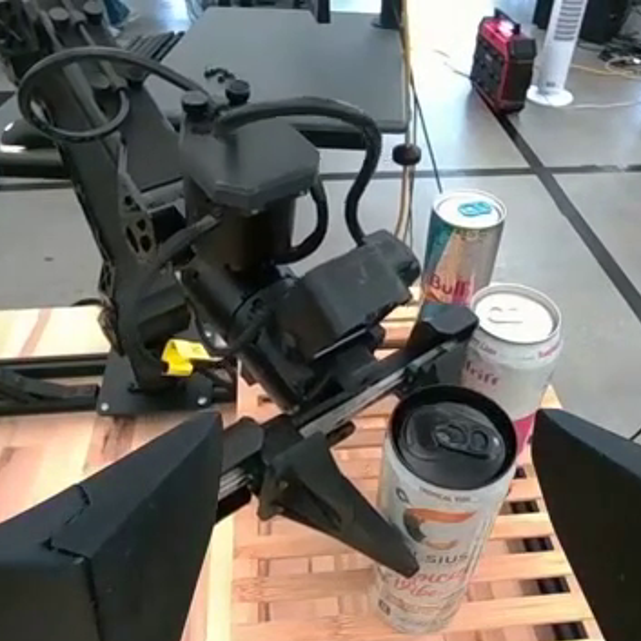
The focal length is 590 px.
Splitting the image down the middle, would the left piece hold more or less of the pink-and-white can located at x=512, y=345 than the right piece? less
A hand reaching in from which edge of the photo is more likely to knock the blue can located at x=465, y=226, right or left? right
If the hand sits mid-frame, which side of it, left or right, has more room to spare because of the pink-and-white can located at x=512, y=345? left
